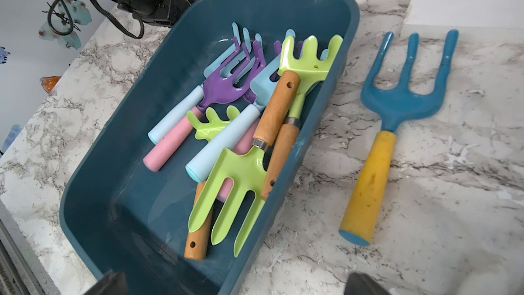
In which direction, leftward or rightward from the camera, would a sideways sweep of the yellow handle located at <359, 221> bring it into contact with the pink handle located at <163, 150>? Leftward
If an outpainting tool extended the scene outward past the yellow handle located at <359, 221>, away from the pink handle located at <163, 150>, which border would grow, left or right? Right
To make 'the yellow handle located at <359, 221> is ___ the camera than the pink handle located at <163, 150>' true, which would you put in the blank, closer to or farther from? Closer to
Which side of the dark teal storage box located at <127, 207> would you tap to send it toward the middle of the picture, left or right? Left
